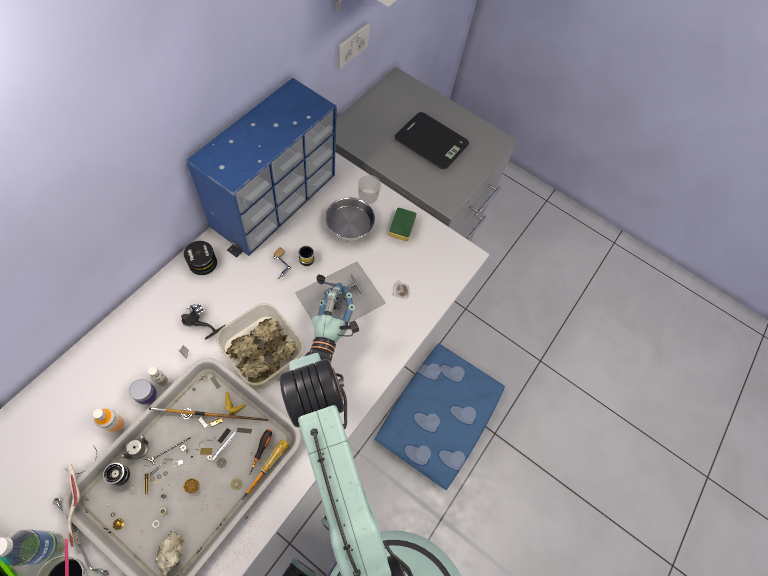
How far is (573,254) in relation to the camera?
255.6 centimetres

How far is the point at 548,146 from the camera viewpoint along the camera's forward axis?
2.566 metres

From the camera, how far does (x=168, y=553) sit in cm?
113.6

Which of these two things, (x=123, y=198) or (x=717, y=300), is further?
(x=717, y=300)

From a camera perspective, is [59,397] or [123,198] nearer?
[123,198]

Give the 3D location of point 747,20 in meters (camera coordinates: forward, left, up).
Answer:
(1.712, -1.206, 0.888)

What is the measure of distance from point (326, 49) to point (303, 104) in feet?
0.764

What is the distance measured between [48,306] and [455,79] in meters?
2.136

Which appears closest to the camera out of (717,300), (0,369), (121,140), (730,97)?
(121,140)

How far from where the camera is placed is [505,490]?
6.615 ft

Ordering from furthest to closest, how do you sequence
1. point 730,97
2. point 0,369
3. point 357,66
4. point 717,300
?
point 717,300 → point 730,97 → point 357,66 → point 0,369

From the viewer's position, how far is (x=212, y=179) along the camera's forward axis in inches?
49.91

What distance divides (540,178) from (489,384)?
1220 millimetres

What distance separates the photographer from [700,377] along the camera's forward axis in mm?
2323

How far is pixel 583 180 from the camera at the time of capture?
258.2 cm

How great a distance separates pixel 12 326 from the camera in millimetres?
1143

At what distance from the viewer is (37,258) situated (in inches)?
42.85

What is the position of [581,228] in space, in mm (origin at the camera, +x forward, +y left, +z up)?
(2634, -1008, 304)

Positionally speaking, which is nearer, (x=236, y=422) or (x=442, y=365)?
(x=236, y=422)

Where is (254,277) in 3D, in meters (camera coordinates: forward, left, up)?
(1.490, 0.374, 0.030)

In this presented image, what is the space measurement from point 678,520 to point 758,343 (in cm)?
97.9

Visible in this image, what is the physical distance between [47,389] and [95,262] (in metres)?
0.352

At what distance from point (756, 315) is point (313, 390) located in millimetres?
2518
